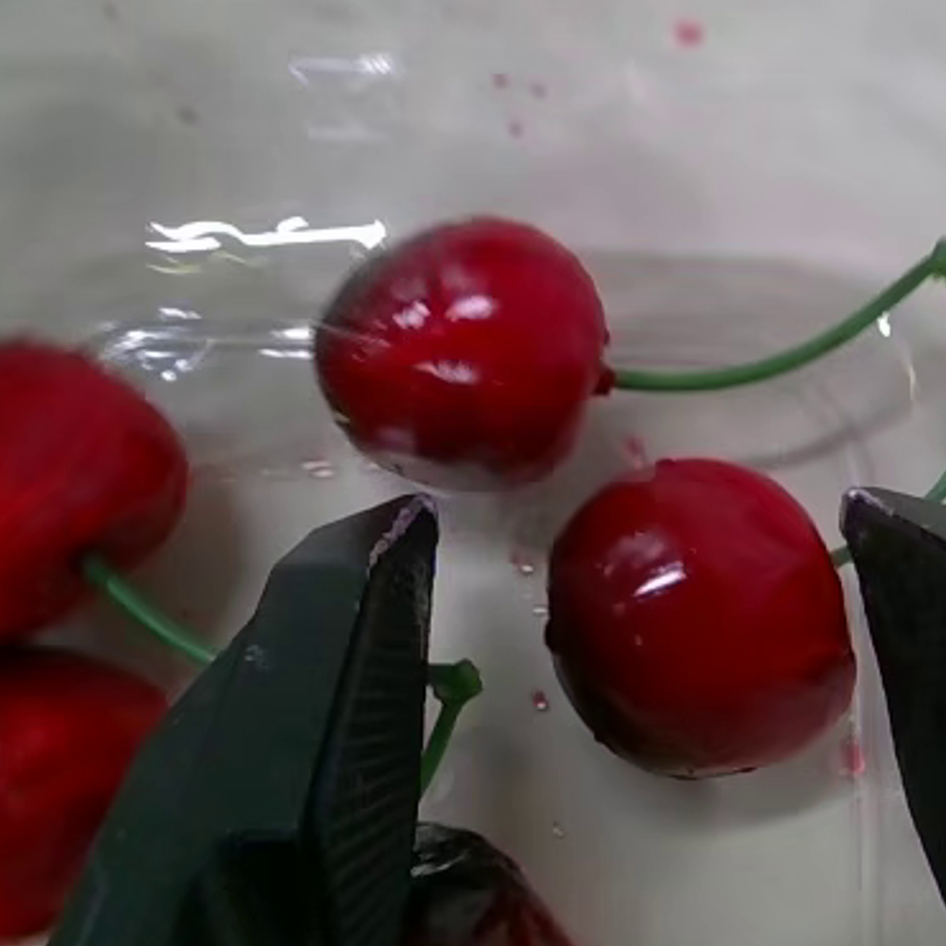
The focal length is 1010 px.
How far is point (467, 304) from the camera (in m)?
0.102
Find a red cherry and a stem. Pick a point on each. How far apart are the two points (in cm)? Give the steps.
Red cherry: at (697, 620), depth ≈ 8.8 cm
Stem: at (455, 682), depth ≈ 10.4 cm
Offset across the image ≈ 2.5 cm
Depth offset = 10.4 − 8.8 = 1.6 cm
Total distance = √(offset across the image² + depth offset²) = √(2.5² + 1.6²) = 3.0 cm
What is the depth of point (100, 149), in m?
0.123
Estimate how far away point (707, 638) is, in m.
0.087
